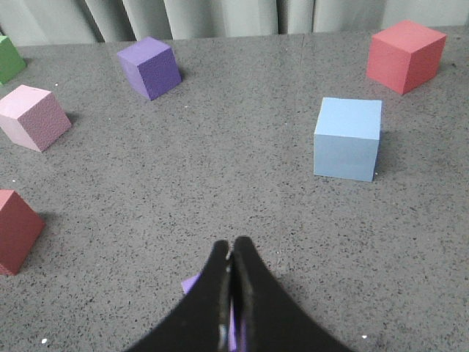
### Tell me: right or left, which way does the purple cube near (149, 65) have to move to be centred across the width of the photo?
right

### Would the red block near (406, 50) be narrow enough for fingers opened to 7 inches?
yep

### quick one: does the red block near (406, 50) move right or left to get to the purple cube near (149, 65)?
left

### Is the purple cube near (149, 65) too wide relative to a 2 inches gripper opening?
yep

